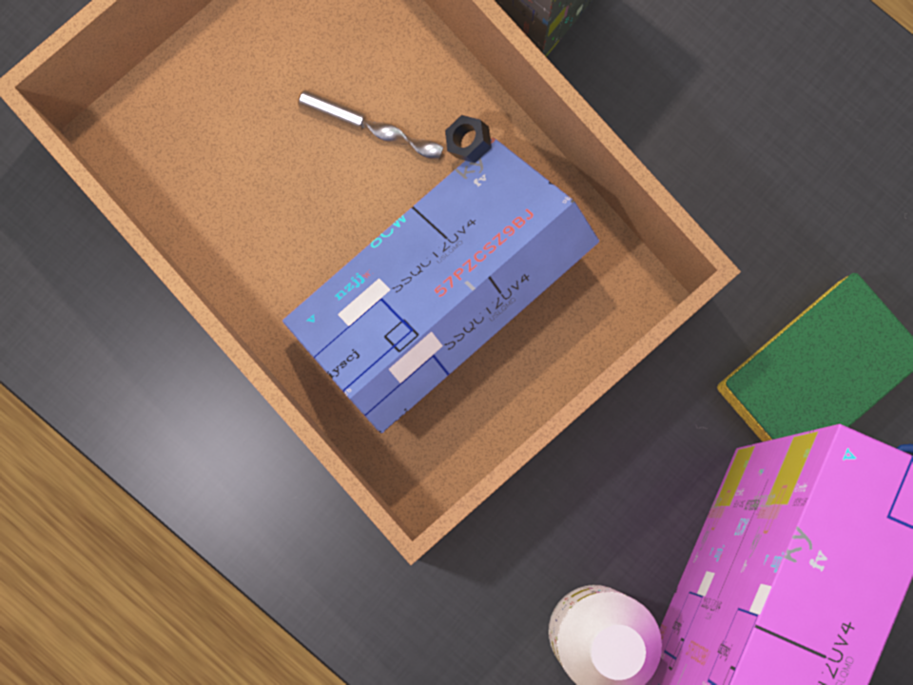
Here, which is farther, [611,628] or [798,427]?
[798,427]

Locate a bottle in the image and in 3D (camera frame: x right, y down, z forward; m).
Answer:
(605, 637), at (0.082, 0.163, 0.943)

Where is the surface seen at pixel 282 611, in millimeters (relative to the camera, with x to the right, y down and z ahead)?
(-113, 175, 1109)

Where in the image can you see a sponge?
(823, 365)

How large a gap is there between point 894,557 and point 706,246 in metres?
0.264

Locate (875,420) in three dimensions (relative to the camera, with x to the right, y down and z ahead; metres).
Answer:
(0.275, 0.051, 1.121)

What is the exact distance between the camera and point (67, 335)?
112.7cm

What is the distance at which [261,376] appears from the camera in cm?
100.4

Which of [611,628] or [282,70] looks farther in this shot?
[282,70]

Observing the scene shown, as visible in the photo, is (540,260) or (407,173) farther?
(407,173)

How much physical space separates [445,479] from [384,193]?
0.634 feet

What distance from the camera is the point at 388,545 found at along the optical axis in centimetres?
111.3

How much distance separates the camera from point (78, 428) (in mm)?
1121

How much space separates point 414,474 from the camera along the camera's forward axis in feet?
3.657

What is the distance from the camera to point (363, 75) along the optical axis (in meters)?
1.141

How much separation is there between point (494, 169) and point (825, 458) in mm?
354

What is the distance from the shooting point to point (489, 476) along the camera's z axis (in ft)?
3.273

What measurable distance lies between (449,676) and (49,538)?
94.4 cm

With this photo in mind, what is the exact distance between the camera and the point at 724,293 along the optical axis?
1129 millimetres
